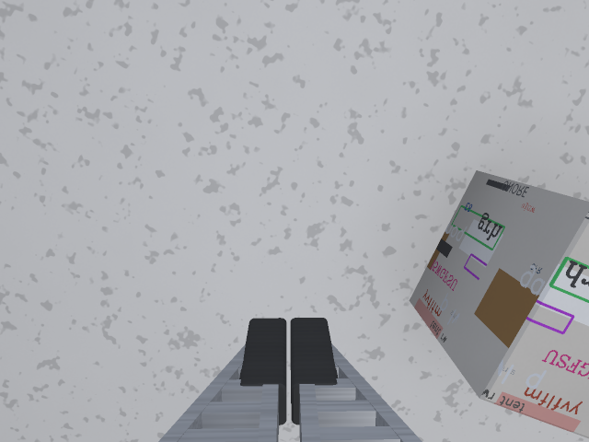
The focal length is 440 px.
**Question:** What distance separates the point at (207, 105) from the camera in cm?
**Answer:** 15.0cm

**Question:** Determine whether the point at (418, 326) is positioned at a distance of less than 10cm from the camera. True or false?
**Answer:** False

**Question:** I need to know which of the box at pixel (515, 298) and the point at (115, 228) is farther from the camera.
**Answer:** The point at (115, 228)

